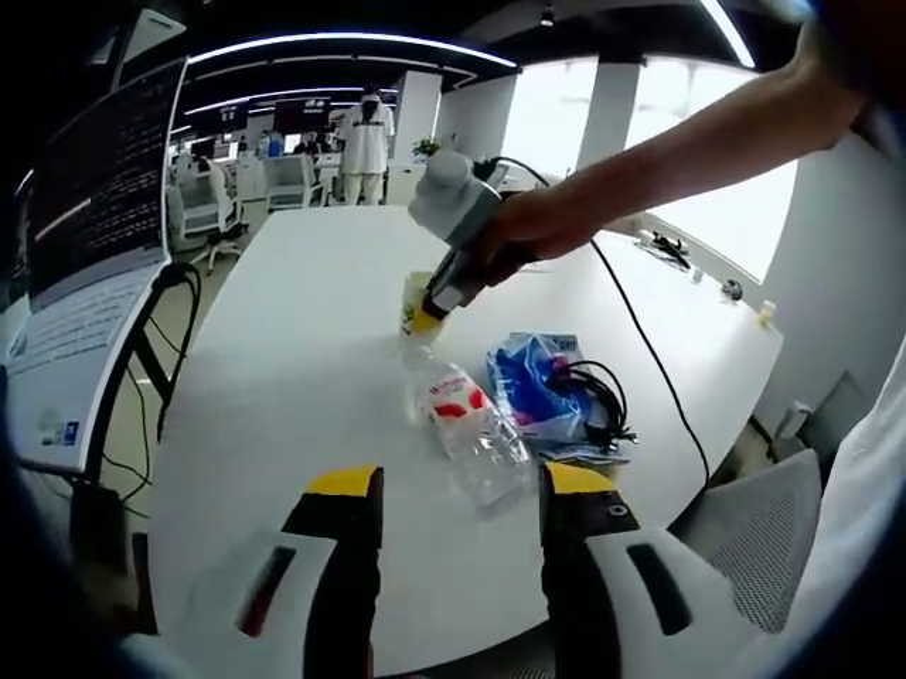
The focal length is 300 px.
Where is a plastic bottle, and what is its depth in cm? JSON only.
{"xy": [491, 463], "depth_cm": 24.6}
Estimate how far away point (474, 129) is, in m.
4.492
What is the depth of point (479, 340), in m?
0.422
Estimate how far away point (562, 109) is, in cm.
282.3
